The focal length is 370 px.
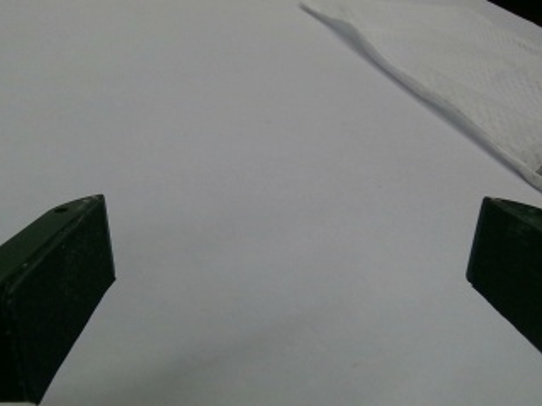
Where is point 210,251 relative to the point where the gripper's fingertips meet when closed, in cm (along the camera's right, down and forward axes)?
(-3.1, 1.5, 4.8)

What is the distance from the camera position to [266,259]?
0.16m

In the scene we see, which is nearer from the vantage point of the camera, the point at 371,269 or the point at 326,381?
the point at 326,381

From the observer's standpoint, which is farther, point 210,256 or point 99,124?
point 99,124

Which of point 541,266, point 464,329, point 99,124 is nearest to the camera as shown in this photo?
point 541,266

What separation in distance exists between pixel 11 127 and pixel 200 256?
0.13 metres

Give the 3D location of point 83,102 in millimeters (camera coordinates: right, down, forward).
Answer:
(-114, -61, 216)

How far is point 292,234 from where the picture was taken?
0.18 meters

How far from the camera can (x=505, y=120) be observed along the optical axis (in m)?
0.31

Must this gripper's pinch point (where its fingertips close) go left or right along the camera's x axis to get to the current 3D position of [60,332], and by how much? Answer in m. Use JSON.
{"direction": "left", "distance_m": 0.044}

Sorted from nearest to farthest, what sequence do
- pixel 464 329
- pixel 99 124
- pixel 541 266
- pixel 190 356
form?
pixel 541 266 < pixel 190 356 < pixel 464 329 < pixel 99 124

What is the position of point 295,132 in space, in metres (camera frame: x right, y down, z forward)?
(0.016, -0.045, 0.238)

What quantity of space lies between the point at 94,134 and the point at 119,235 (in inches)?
2.94

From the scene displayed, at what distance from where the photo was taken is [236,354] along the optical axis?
132mm

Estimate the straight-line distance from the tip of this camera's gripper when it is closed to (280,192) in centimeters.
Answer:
8.4

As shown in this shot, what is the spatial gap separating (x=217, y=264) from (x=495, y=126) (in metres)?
0.26

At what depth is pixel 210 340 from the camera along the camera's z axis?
133mm

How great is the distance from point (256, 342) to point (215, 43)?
10.09 inches

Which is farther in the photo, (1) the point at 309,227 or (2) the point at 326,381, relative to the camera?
(1) the point at 309,227

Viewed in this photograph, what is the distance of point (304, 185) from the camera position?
204mm

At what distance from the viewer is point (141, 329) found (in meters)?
0.13

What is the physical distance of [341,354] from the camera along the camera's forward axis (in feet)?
0.46

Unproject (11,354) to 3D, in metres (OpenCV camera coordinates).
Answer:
(-0.041, 0.024, 0.055)

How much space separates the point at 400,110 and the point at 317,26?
149mm

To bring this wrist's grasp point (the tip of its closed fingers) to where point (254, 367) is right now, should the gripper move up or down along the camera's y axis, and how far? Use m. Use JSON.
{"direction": "down", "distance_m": 0.052}

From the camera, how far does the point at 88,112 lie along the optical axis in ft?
0.69

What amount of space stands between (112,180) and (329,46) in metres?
0.26
